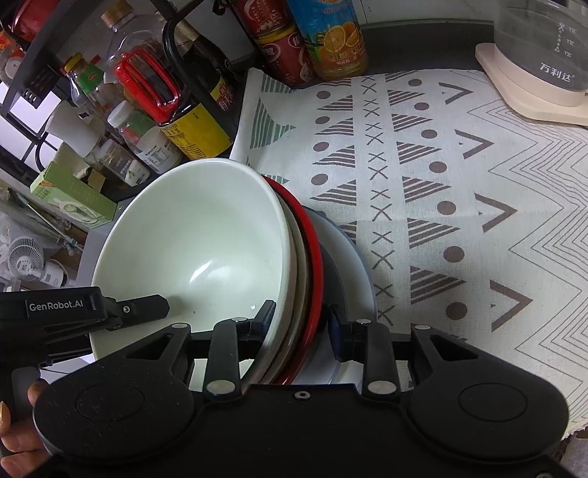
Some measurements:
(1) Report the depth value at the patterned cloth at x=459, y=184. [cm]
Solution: Roughly 21.8 centimetres from the viewpoint.
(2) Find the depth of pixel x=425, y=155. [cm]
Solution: Roughly 24.1 centimetres.
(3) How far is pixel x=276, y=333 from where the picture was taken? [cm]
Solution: The depth is 9.5 centimetres.
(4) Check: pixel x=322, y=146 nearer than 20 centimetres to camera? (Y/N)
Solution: N.
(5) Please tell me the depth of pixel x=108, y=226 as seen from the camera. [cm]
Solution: It's about 40.7 centimetres away.
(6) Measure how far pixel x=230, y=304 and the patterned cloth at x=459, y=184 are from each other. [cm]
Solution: About 22.0 centimetres.
